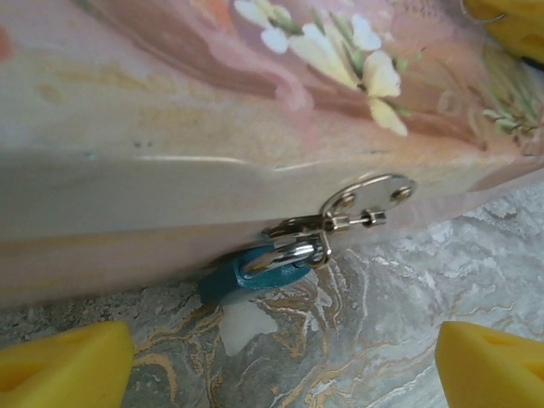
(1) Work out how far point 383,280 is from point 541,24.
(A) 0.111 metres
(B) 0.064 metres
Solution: A
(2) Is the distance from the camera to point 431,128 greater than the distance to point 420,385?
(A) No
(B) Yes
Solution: A
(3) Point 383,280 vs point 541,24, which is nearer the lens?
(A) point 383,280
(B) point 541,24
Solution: B
